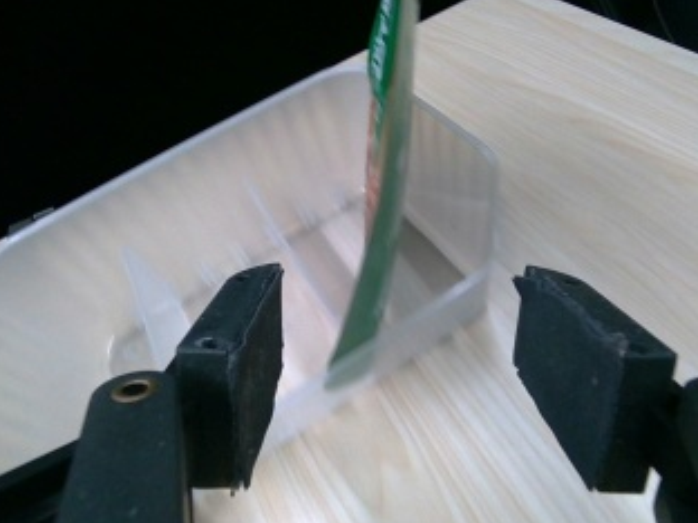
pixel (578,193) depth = 30.5 centimetres.
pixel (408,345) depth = 23.8 centimetres.
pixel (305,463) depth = 24.0 centimetres.
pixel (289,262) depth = 32.1 centimetres.
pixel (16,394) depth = 21.9 centimetres.
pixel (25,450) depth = 20.2 centimetres.
